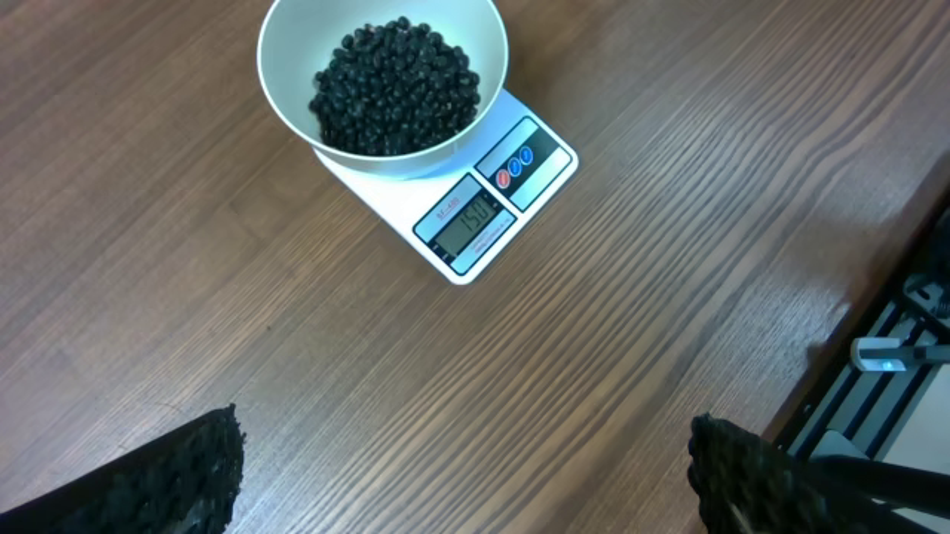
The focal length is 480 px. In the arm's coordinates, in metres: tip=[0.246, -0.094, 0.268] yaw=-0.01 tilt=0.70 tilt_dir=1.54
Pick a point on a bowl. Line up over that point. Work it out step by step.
Bowl: at (305, 28)
Going straight down, the gripper lands at: (467, 399)
Error right in the image ≈ -0.124 m
Error up in the image ≈ 0.262 m
Image right, in the arm's axes = (cos(yaw), sin(yaw)) = (cos(-0.01), sin(-0.01)) = (1.000, -0.010)
Image up, in the arm's axes = (-sin(yaw), cos(yaw)) = (0.010, 1.000)
Move = error right × image right + error up × image up = -0.124 × (1.000, -0.010) + 0.262 × (0.010, 1.000) = (-0.121, 0.263) m
Target = tip + move = (0.246, -0.094) + (-0.121, 0.263) = (0.125, 0.169) m
Distance to move = √((-0.121)² + 0.263²) = 0.289 m
Lined up before moving (within 0.02 m)? 0.289 ≥ 0.02, so no
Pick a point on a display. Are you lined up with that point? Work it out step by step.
Display: at (477, 215)
Going straight down, the gripper lands at: (467, 399)
Error right in the image ≈ 0.005 m
Error up in the image ≈ 0.142 m
Image right, in the arm's axes = (cos(yaw), sin(yaw)) = (cos(-0.01), sin(-0.01)) = (1.000, -0.010)
Image up, in the arm's axes = (-sin(yaw), cos(yaw)) = (0.010, 1.000)
Move = error right × image right + error up × image up = 0.005 × (1.000, -0.010) + 0.142 × (0.010, 1.000) = (0.006, 0.142) m
Target = tip + move = (0.246, -0.094) + (0.006, 0.142) = (0.252, 0.048) m
Distance to move = √(0.006² + 0.142²) = 0.142 m
Lined up (within 0.02 m)? 0.142 ≥ 0.02, so no
